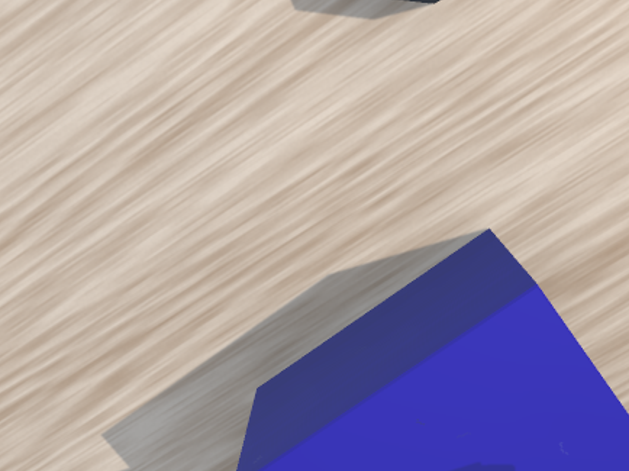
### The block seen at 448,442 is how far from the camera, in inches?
Estimated at 5 in.

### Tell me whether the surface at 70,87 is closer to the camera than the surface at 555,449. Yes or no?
No.

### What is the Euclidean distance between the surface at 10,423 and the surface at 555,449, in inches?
About 4 in apart.

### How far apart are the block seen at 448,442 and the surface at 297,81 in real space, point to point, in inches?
3 in or so.

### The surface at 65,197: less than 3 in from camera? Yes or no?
No.

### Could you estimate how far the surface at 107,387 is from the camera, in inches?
Somewhere near 6 in.

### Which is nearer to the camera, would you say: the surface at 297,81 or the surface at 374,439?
It's the surface at 374,439.

